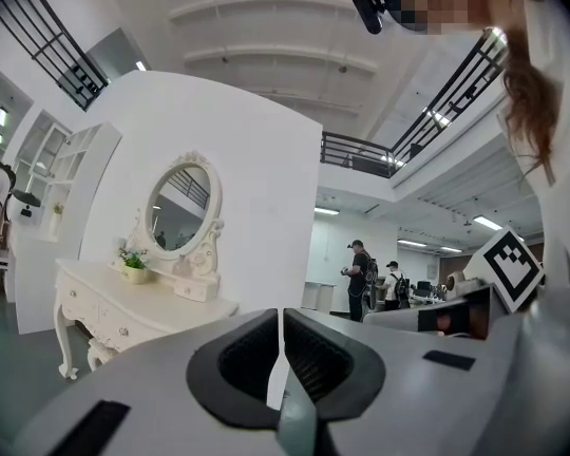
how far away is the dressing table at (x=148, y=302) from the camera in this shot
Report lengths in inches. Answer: 18
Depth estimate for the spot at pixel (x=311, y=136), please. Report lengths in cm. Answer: 104
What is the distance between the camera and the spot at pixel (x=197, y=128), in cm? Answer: 103
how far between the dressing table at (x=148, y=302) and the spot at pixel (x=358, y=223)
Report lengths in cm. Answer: 416
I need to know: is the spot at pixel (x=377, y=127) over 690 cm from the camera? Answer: nope
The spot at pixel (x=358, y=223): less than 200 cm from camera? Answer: nope
